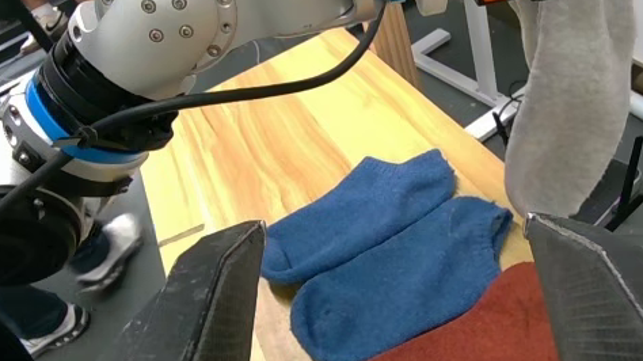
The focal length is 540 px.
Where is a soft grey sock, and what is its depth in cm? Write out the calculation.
Position in the image: (578, 34)
Edges: (528, 83), (629, 87)
Apparent size = sqrt((629 - 528)^2 + (87 - 83)^2) = 101 px
Actual size ≈ 5.5 cm
Distance = focal length * actual size / apparent size = 540 * 5.5 / 101 = 29.4 cm
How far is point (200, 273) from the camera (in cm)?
7.7
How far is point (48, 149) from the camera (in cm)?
24.7
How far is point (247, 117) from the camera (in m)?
0.60
